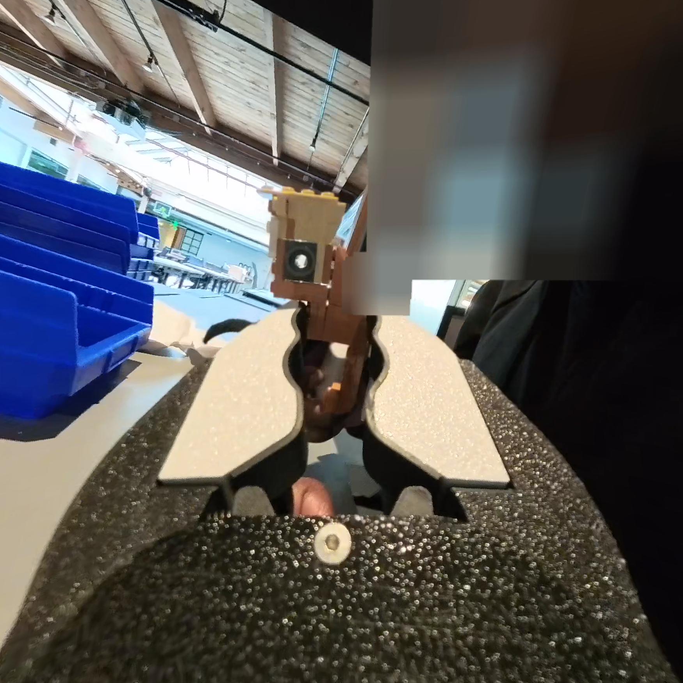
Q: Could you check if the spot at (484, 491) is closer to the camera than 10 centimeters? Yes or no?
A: yes
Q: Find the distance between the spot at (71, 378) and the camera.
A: about 22.9 centimeters
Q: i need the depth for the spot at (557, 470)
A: about 6.6 centimeters
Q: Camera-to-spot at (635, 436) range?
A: about 18.3 centimeters
